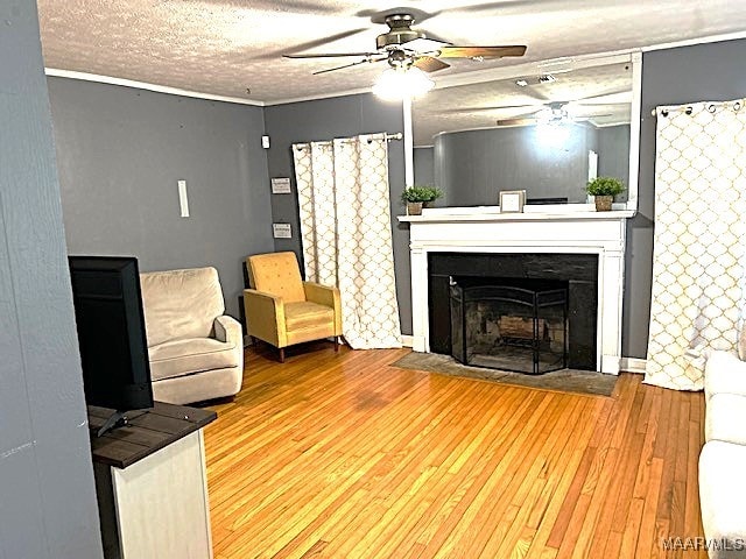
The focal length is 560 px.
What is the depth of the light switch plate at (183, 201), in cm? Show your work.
Edge pixels: (181, 180), (185, 217)
Physical span: about 33.8 cm
Span in pixels = sqrt((185 - 181)^2 + (217 - 180)^2) = 37 px
Depth = focal length * physical span / span in pixels = 560 * 33.8 / 37 = 511.6 cm
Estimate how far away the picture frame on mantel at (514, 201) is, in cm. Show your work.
Edge pixels: (499, 201), (525, 201)
Physical span: about 21.3 cm
Span in pixels = 525 - 499 = 26 px
Depth = focal length * physical span / span in pixels = 560 * 21.3 / 26 = 458.8 cm
